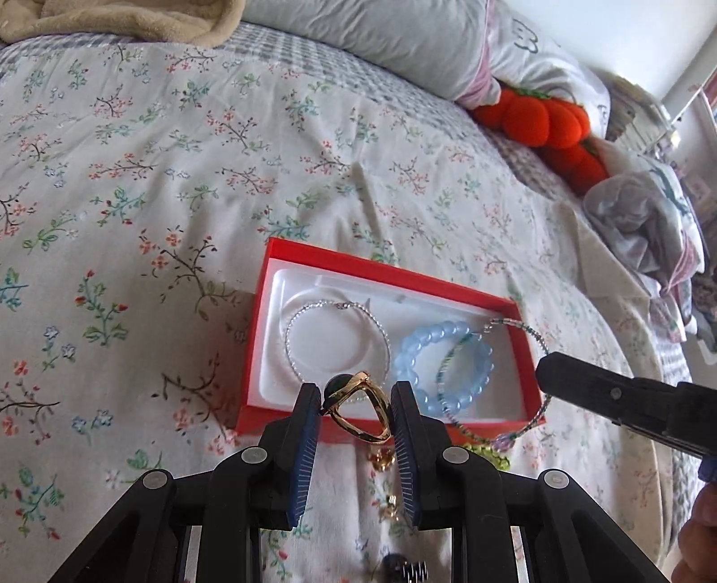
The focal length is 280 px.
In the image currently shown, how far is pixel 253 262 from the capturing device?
0.723 ft

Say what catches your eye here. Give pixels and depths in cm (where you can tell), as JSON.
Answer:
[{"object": "floral bedspread", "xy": [135, 202], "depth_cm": 19.6}, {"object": "clear beaded bracelet", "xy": [336, 341]}, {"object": "thin multicoloured seed-bead bracelet", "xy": [491, 381]}, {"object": "red box", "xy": [256, 350]}, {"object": "pale blue bead bracelet", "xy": [444, 359]}, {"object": "orange plush", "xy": [538, 121], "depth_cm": 63.1}]

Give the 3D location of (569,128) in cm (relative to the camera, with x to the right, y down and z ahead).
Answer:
(53.3, -44.2, 62.2)

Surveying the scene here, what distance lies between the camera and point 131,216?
0.621ft

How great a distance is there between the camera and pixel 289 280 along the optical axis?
0.600ft

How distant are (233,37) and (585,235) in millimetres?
685

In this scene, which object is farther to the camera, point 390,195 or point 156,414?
point 390,195

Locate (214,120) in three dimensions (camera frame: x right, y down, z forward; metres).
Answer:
(-0.163, -0.204, 0.303)

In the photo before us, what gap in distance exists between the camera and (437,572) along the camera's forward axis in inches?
5.90

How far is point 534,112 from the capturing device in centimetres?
62.7

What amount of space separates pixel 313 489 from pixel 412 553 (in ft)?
0.255

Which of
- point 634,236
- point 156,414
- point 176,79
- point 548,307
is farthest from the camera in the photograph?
point 634,236

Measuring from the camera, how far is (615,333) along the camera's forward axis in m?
0.427

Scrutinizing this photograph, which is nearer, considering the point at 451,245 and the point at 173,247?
the point at 173,247

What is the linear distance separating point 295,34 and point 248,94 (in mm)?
355

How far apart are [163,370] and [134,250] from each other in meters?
0.087

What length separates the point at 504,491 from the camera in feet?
0.219

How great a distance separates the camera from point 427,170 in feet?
1.342
